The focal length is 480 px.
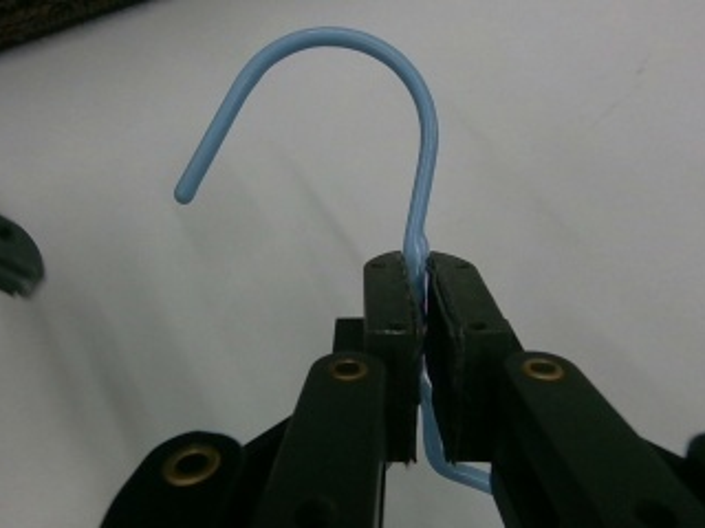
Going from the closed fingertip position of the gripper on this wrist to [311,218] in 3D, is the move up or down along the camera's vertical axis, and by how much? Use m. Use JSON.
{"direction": "up", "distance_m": 0.024}

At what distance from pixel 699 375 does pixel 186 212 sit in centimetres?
19.3

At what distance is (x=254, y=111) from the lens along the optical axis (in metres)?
0.212

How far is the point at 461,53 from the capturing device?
222 mm

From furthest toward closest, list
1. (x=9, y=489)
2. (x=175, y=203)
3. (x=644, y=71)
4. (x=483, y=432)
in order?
(x=644, y=71), (x=175, y=203), (x=9, y=489), (x=483, y=432)

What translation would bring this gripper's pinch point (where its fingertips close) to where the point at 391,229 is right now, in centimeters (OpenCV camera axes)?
(0.1, -2.0, 7.2)

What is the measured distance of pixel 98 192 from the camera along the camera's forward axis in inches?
7.71

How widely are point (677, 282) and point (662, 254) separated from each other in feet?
0.039

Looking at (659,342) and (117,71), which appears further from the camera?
(117,71)

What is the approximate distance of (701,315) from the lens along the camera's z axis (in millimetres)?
163

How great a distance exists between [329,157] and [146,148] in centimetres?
7.7

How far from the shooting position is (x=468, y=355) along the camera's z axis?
0.073 m

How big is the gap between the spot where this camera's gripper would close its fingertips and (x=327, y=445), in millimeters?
60

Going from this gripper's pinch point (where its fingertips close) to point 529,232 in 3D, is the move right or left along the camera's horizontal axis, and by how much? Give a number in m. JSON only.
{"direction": "right", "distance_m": 0.054}

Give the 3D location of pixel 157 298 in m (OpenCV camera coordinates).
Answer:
(-0.070, 0.012, 0.175)

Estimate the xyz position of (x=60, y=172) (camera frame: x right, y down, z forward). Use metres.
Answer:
(-0.119, -0.038, 0.201)

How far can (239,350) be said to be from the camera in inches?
6.50

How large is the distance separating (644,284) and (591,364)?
0.038 m

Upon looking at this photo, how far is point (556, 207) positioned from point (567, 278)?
3.0 cm

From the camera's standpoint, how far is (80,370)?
0.165 meters

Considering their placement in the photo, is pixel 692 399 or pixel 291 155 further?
pixel 291 155

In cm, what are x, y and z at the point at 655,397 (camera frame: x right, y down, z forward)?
(10.0, 4.4, 15.2)

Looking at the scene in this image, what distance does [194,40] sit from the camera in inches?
9.12

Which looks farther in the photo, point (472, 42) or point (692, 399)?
point (472, 42)

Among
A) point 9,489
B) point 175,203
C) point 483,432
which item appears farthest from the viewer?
point 175,203

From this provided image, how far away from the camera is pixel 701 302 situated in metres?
0.165

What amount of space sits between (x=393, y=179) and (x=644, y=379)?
4.55 inches
